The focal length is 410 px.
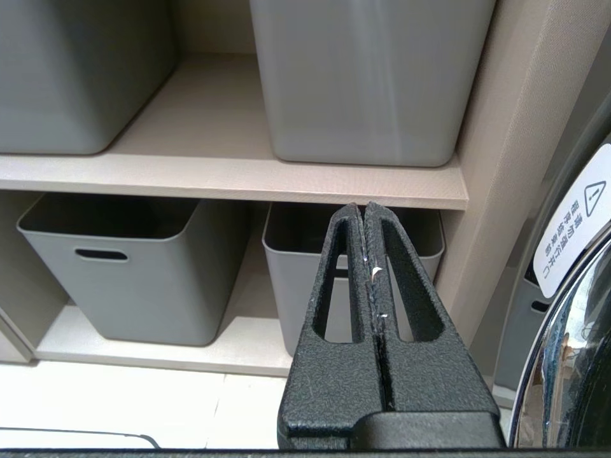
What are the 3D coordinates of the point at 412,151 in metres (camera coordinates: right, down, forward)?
(0.129, -0.094, 0.492)

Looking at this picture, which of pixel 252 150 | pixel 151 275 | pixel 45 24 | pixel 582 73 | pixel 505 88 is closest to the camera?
pixel 582 73

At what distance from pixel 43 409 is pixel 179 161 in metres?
0.565

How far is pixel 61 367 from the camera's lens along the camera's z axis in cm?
82.1

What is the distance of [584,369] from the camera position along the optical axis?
0.222 metres

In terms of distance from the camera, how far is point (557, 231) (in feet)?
0.814

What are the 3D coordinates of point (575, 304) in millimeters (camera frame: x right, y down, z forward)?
(153, 43, 224)

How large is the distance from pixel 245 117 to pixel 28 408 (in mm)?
660

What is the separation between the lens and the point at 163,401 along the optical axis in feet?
2.517

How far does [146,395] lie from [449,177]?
0.664 meters

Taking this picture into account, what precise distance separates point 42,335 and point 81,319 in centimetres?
6.9

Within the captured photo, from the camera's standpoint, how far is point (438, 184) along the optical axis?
49.0cm

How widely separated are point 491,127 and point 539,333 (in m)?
0.227

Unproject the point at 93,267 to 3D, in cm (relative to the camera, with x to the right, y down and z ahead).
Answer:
(-32.9, 6.0, 65.4)

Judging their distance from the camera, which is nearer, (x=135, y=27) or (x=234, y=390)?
(x=135, y=27)

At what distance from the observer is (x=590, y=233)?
0.214 m

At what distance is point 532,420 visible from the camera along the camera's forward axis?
0.265 m

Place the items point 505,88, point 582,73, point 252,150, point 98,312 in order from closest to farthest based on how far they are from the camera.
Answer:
point 582,73 → point 505,88 → point 252,150 → point 98,312

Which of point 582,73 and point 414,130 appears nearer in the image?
point 582,73

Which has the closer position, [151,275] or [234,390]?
[151,275]

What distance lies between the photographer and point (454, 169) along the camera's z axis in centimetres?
50.7

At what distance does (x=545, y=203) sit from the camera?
289 mm

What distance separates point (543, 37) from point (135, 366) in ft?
2.738
